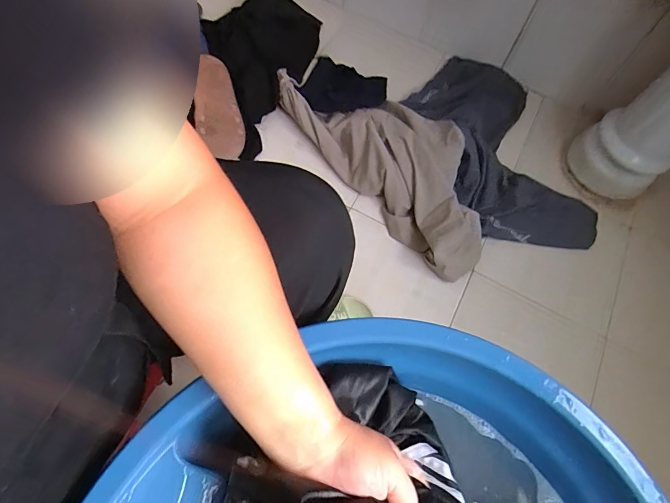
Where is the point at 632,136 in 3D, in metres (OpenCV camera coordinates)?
(0.648, -0.249, 0.845)

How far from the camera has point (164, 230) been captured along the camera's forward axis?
0.829 ft

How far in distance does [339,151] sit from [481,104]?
411 millimetres

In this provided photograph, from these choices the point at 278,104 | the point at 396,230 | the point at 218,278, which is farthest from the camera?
the point at 278,104

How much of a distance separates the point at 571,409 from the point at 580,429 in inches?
0.74

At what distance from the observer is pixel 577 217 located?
0.911 metres

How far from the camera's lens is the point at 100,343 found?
0.904 feet

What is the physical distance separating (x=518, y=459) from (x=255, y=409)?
0.921 feet

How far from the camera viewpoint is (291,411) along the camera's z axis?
0.857ft

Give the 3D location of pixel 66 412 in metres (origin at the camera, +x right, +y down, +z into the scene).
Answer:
(-0.183, 0.109, 0.264)

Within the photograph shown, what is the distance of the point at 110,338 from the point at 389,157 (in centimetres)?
67.9

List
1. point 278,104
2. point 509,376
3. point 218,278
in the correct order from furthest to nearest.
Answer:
point 278,104 → point 509,376 → point 218,278

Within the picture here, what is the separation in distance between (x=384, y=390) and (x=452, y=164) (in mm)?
629

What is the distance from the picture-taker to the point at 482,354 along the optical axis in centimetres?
34.8

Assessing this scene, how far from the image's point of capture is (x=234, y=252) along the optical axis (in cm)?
26.7

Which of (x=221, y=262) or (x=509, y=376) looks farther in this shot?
(x=509, y=376)

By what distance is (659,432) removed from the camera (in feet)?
2.557

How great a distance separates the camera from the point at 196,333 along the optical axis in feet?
0.851

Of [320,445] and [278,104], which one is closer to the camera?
[320,445]

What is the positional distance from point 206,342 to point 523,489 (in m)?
0.335

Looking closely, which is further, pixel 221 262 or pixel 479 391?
pixel 479 391

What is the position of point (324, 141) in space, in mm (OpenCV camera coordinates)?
(-26, -263, 927)

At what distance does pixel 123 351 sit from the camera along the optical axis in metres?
0.297
